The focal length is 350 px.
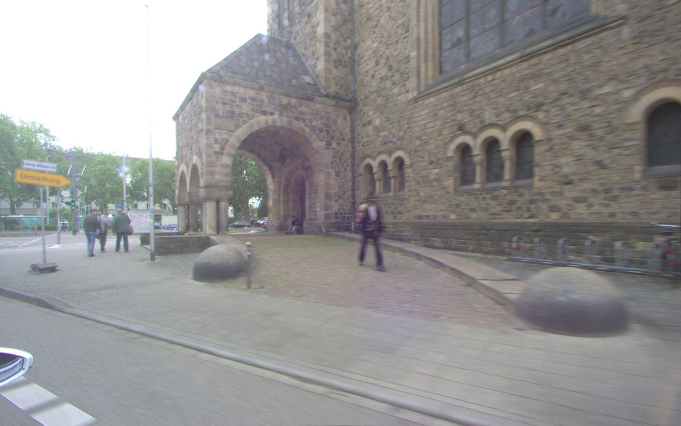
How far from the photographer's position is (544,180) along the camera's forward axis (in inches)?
391

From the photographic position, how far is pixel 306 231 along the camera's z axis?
58.8ft

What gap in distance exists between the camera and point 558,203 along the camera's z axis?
31.6 ft

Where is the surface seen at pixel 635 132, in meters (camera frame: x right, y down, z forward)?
(6.97, -1.99, 8.25)

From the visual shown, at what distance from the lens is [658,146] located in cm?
817

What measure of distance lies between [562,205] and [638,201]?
5.46 ft

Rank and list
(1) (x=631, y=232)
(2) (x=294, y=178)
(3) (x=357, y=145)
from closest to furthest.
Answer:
(1) (x=631, y=232)
(3) (x=357, y=145)
(2) (x=294, y=178)

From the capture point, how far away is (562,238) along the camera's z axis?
9420 millimetres

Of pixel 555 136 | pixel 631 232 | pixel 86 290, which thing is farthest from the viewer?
pixel 555 136

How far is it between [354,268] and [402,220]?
20.9ft

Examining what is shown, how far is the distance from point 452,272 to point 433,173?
246 inches

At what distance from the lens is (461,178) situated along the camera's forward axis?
12749 mm

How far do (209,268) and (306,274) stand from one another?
87.1 inches

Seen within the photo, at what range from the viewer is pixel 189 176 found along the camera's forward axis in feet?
53.7

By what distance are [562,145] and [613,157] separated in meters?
1.27

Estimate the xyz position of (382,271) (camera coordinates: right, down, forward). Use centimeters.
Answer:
(100, 122, 843)

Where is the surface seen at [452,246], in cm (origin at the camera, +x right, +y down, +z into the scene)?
(396, 92, 1242)

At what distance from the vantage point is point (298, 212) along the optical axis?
20620 millimetres

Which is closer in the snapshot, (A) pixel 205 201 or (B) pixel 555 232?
(B) pixel 555 232

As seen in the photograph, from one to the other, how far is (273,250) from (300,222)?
7010mm

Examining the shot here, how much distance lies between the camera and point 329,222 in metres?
16.6

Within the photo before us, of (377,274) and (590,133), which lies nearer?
(377,274)
